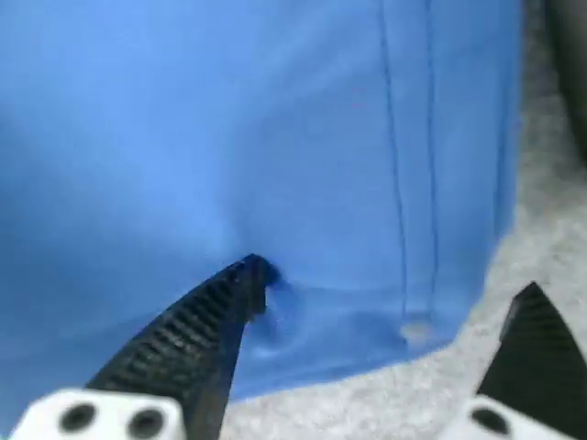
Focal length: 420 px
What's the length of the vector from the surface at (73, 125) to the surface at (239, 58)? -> ~48 mm
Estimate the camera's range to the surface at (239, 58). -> ~99 mm
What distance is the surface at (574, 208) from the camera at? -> ~120 mm
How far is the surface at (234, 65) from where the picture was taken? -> ~100 mm
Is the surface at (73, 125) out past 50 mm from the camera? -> yes
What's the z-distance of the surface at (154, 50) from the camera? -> ~99 mm
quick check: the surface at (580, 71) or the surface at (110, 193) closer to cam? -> the surface at (580, 71)
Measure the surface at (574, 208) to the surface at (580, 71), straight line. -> ~45 mm
